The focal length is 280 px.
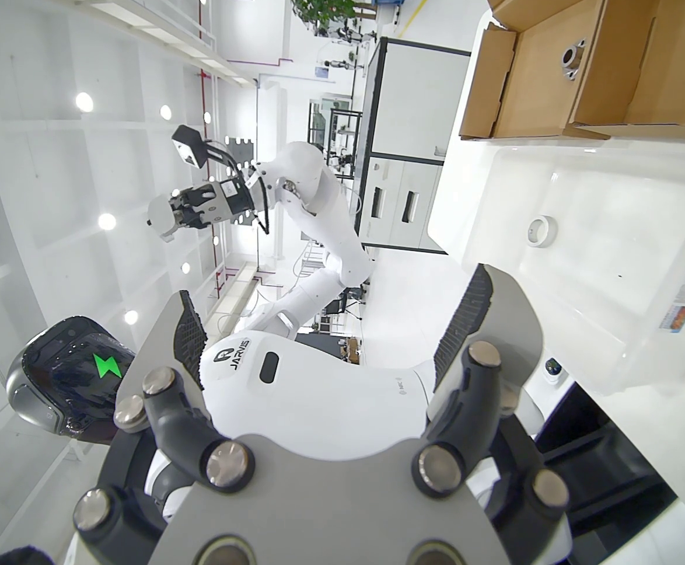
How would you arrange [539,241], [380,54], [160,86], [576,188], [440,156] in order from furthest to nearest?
[160,86] > [440,156] > [380,54] > [539,241] > [576,188]

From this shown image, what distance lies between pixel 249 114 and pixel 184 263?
137.80 inches

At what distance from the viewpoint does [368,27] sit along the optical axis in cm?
427.9

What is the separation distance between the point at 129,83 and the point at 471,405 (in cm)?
573.9

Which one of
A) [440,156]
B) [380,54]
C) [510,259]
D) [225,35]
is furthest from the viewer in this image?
[225,35]

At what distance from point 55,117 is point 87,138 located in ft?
1.390

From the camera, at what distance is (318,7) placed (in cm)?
385.1

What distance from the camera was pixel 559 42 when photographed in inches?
16.04

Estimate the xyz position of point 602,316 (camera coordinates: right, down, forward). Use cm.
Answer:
(31.1, 4.1, 32.6)

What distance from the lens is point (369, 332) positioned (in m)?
4.989

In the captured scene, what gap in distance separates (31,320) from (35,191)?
4.663ft

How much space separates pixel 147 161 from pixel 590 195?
222.33 inches

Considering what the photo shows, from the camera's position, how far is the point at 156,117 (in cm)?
443.9

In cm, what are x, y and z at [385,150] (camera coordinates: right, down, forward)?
(14.7, -47.8, 101.0)

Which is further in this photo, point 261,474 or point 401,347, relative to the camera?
point 401,347

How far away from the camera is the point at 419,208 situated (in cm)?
112.5

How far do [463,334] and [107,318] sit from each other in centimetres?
517.2

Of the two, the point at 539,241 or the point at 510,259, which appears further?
the point at 510,259

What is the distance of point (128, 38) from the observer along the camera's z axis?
364.1 centimetres

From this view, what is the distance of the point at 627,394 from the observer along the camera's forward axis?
0.945 ft

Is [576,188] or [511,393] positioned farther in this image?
[576,188]

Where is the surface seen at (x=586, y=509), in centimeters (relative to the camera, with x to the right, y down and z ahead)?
(32.4, 30.2, 34.8)

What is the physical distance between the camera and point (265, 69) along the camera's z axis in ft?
18.186
